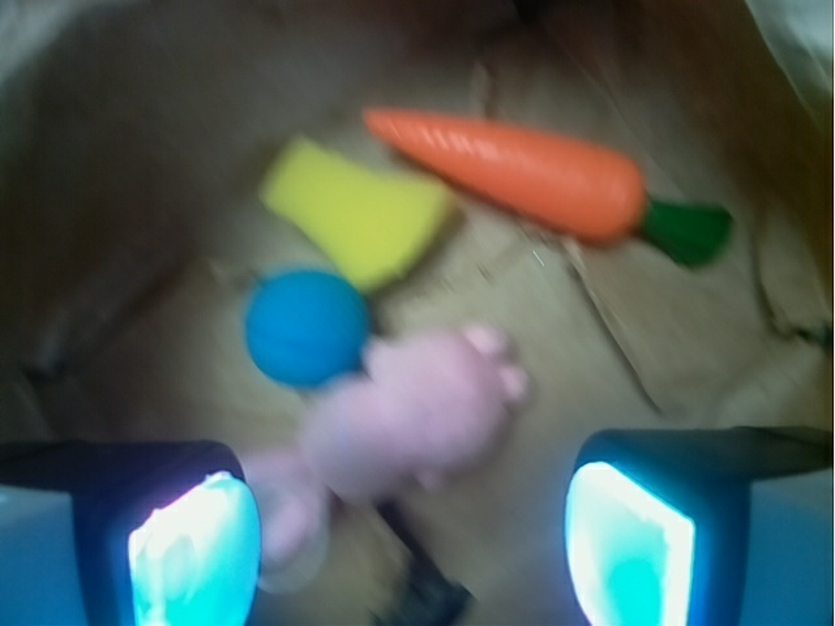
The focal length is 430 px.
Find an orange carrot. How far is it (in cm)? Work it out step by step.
Position in the image: (522, 163)
Edges: (366, 113), (728, 242)
Span in pixels = √((728 - 366)² + (242 - 113)²) = 384 px
Physical span ≈ 13.2 cm
Depth = focal length × physical span / span in pixels = 430 × 13.2 / 384 = 14.8 cm
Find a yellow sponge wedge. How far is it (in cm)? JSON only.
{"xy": [359, 209], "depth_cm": 14.2}
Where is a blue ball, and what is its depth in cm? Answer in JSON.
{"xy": [307, 326], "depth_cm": 13.1}
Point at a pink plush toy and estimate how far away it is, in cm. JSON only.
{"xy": [418, 411], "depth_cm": 12.5}
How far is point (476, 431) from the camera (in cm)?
12.9
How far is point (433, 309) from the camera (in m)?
0.166
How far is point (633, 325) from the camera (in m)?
0.153
